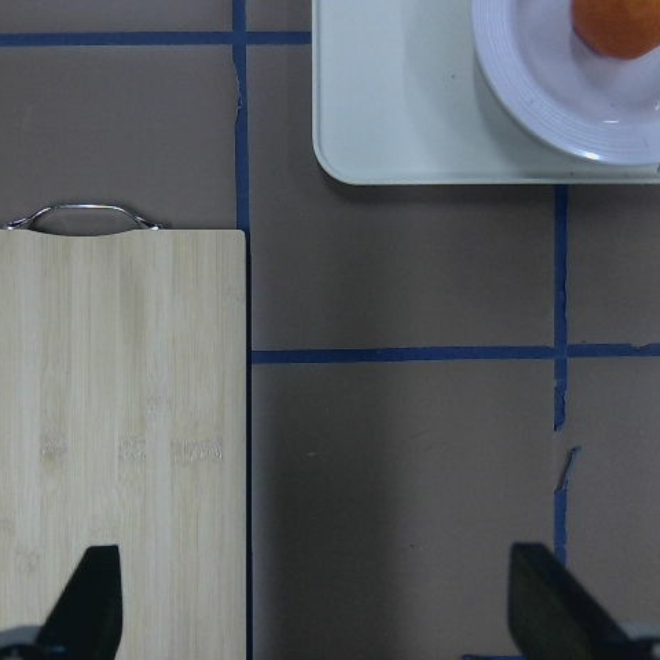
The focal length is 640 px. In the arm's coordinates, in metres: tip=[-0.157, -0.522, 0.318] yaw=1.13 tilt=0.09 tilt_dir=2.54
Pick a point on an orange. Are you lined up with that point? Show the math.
Orange: at (623, 28)
Going straight down, the gripper lands at: (270, 402)
Offset right in the image: about 0.238 m
Offset up in the image: about 0.256 m
Image right, in the arm's axes = (cos(yaw), sin(yaw)) = (cos(1.13), sin(1.13)) = (0.427, 0.904)
Image up, in the arm's axes = (-sin(yaw), cos(yaw)) = (-0.904, 0.427)
Move = offset right * image right + offset up * image up = 0.238 * (0.427, 0.904) + 0.256 * (-0.904, 0.427) = (-0.130, 0.324) m
Goal = tip + move = (-0.157, -0.522) + (-0.130, 0.324) = (-0.287, -0.198) m
Distance to move = sqrt((-0.130)^2 + 0.324^2) = 0.349 m
Lined up (within 0.02 m)? 0.349 >= 0.02, so no
